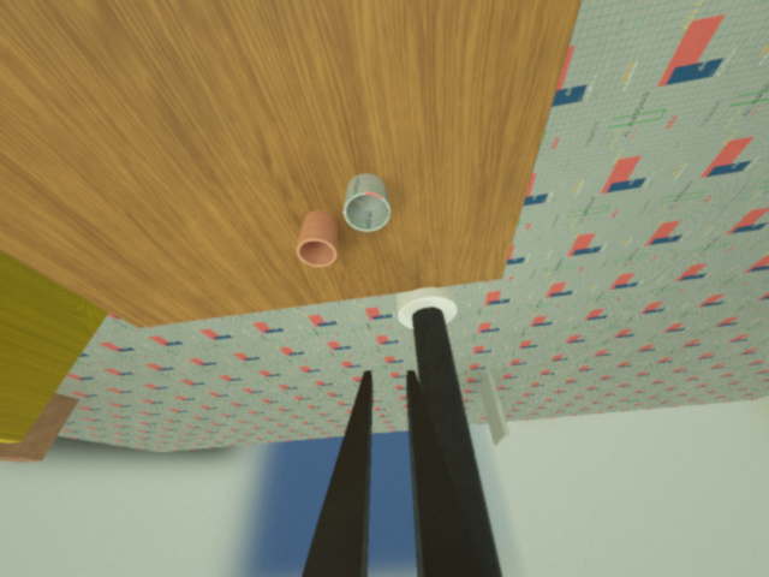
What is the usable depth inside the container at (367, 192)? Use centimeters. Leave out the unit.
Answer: 2.7
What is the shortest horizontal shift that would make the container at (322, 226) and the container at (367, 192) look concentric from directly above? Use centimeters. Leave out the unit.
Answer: 6.3
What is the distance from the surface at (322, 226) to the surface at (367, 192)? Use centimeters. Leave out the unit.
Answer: 6.1
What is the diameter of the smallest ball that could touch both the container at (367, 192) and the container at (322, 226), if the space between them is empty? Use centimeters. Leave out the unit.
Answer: 2.3
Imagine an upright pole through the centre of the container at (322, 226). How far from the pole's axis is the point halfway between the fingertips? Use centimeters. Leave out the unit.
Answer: 10.3
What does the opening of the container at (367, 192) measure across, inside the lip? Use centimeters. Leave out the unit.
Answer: 3.8
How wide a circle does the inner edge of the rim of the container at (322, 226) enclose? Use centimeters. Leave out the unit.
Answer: 3.3
